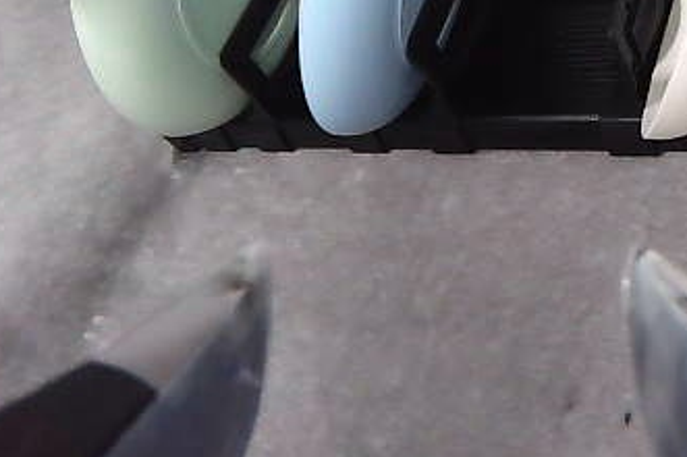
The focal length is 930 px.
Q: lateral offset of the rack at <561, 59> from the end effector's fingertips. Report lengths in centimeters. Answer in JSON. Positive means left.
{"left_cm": -5.7}

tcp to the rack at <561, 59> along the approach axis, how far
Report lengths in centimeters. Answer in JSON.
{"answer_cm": 33.5}

